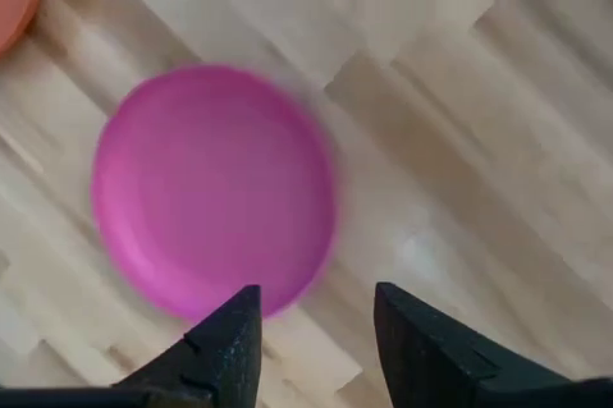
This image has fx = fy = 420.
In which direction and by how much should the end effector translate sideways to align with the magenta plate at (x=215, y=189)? I'd say 6.2 centimetres to the left.
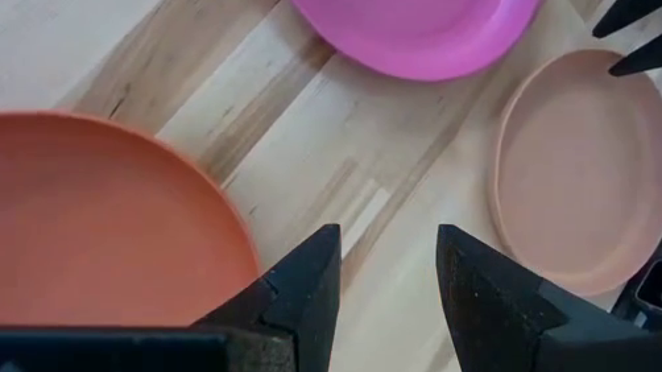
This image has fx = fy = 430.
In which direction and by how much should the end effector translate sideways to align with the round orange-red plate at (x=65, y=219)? I'd say 15.8 centimetres to the left.
